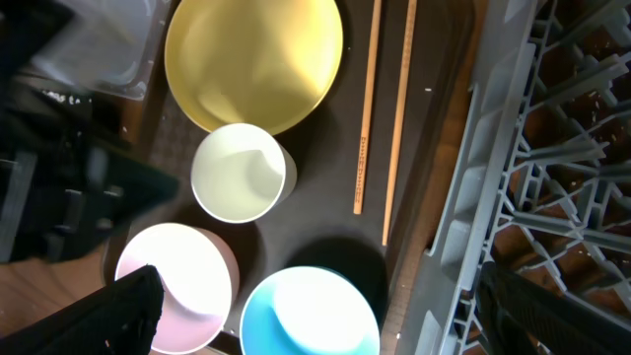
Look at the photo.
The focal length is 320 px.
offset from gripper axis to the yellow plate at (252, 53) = Left: 64 millimeters, up: 49 millimeters.
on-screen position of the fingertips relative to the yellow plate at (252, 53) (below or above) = Below.
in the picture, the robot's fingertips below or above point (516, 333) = Above.
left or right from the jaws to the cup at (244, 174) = Left.
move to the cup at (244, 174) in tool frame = Left: 56 millimeters, down: 34 millimeters, forward: 160 millimeters.
